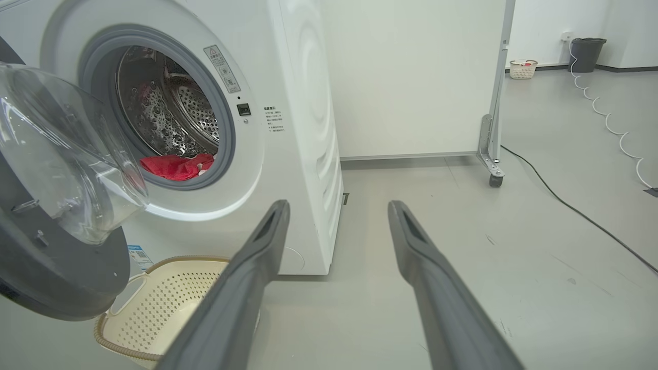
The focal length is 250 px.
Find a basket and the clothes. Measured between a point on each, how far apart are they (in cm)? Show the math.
Basket: pixel (159, 302), depth: about 56.3 cm
Clothes: pixel (177, 166), depth: about 58.4 cm
Gap in the image plane: about 31.6 cm
Depth gap = 58.4 - 56.3 = 2.1 cm
Straight-line distance = sqrt(gap in the image plane^2 + depth gap^2) = sqrt(31.6^2 + 2.1^2) = 31.7 cm
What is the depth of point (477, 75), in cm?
82.9
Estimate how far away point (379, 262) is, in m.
0.67
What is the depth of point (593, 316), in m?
0.47
